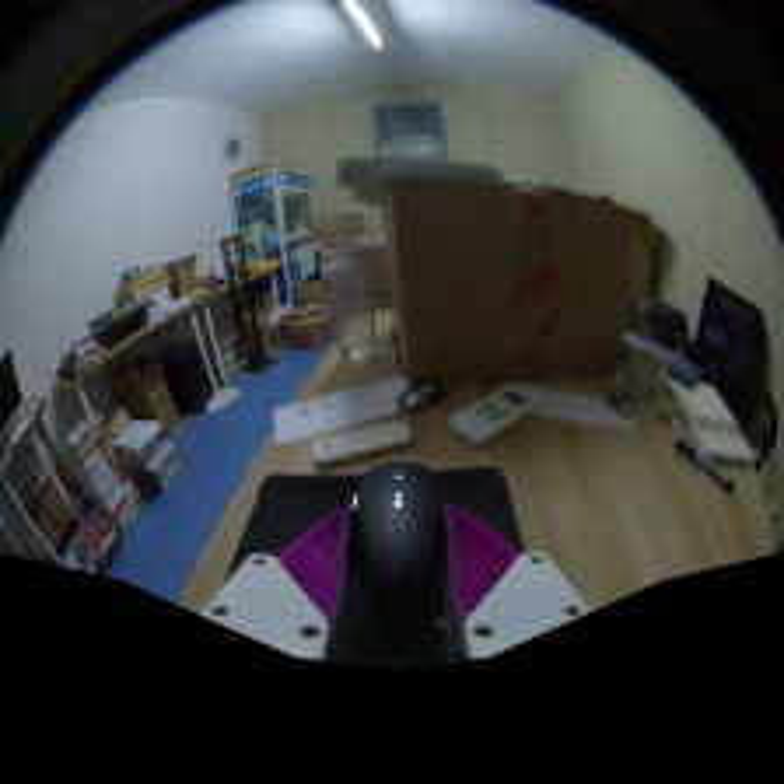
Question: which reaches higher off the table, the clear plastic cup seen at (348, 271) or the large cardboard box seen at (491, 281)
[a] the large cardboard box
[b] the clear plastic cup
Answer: [a]

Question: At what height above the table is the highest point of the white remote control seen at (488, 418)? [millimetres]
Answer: 18 millimeters

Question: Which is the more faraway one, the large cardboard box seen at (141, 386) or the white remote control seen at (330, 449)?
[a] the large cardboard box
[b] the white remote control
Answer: [a]

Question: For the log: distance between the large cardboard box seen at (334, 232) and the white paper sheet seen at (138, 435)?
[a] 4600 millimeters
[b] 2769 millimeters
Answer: [b]

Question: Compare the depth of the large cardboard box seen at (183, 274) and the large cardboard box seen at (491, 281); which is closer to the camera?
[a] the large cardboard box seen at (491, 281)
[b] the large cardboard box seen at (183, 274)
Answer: [a]

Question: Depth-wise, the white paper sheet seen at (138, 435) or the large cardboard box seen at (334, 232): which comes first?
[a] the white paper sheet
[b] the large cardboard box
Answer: [a]

